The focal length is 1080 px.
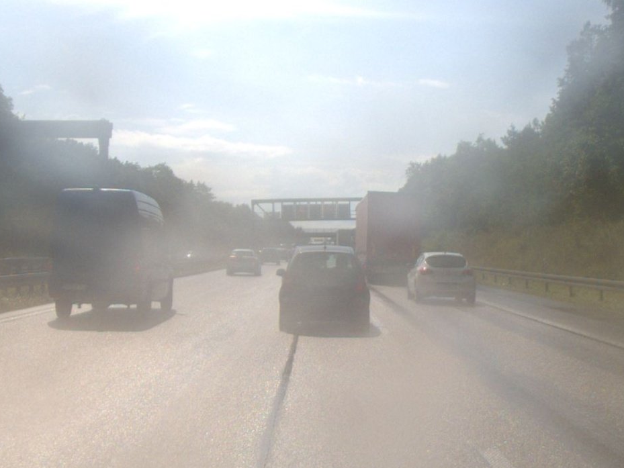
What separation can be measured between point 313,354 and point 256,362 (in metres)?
1.47

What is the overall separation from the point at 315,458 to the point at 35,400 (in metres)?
4.07

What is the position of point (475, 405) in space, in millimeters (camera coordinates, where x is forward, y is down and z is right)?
(10559, 1605, 1603)

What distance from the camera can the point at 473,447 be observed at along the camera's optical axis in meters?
8.43

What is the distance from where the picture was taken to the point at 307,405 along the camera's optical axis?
10720mm

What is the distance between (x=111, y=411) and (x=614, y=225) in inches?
1729

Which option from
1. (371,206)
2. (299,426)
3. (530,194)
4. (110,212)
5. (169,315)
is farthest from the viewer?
(530,194)

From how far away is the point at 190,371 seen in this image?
13.8 metres

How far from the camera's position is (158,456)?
814 cm

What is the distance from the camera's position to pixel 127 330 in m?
20.4

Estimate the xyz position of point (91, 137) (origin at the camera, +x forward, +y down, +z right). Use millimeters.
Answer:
(47629, -3979, -9614)

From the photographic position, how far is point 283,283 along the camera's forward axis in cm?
2015

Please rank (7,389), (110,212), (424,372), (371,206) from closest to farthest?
1. (7,389)
2. (424,372)
3. (110,212)
4. (371,206)

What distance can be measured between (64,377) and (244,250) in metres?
49.8

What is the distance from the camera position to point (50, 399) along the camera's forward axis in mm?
11005

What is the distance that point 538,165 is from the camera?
2893 inches

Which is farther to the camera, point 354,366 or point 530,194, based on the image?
point 530,194

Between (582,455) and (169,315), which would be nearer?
(582,455)

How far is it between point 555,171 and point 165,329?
44.2m

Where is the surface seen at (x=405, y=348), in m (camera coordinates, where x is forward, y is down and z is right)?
(17.35, 1.74, 1.50)

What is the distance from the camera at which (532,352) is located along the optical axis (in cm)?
1667

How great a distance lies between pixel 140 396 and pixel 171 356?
440 cm

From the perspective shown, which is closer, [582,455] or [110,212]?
[582,455]
